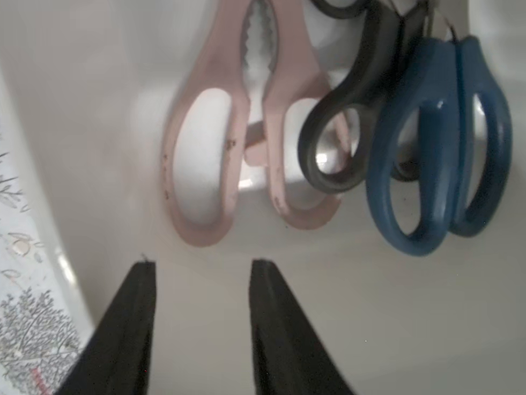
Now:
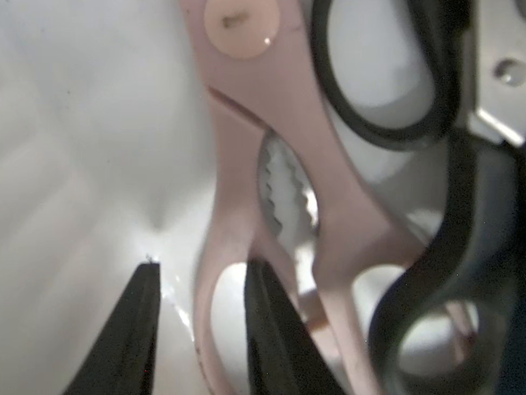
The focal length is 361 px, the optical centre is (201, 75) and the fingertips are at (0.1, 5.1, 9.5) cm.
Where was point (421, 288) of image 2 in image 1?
[335, 97]
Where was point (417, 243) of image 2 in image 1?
[330, 88]
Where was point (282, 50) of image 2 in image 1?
out of view
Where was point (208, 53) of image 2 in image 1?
out of view
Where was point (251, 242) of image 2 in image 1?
[226, 75]
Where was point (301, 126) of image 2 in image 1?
out of view
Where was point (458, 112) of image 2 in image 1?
out of view
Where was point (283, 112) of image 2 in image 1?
out of view
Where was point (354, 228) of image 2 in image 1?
[297, 69]
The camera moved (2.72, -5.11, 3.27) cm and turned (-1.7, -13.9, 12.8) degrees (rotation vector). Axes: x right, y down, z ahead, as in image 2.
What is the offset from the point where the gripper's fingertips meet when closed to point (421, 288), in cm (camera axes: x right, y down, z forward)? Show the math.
Match in image 1: (335, 97)
Lens distortion: small
Corrected for the turn = (335, 97) rotated by (1.7, 13.9, -12.8) degrees = (447, 44)
Disparity in y = 44 - 288 = -244 px
Pixels from centre = 44 - 75 = -31 px
Depth = (focal length * move down - pixels from centre * move ahead) / disparity = (361 * (-5.11) - (-31) * 3.27) / (-244) = (-1844.71 - (-101.37)) / (-244) = -1743.34 / (-244) = 7.1 cm
Right of the camera: about 4.3 cm
Down from the camera: about 3.9 cm
From the fingertips = (right, down, depth) - fingertips = (4.3, 3.9, 7.1) - (0.1, 5.1, 9.5) = (4.2, -1.2, -2.4) cm
If I closed now, would that point be between the fingertips? no
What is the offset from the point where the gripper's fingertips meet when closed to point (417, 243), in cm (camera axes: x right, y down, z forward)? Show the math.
Match in image 1: (330, 88)
Lens distortion: small
Corrected for the turn = (330, 88) rotated by (1.7, 13.9, -12.8) degrees = (438, 35)
Disparity in y = 35 - 243 = -208 px
Pixels from centre = 35 - 75 = -40 px
Depth = (focal length * move down - pixels from centre * move ahead) / disparity = (361 * (-5.11) - (-40) * 3.27) / (-208) = (-1844.71 - (-130.8)) / (-208) = -1713.91 / (-208) = 8.2 cm
Right of the camera: about 4.9 cm
Down from the camera: about 3.6 cm
From the fingertips = (right, down, depth) - fingertips = (4.9, 3.6, 8.2) - (0.1, 5.1, 9.5) = (4.8, -1.5, -1.3) cm
If I closed now, would that point be between the fingertips? no
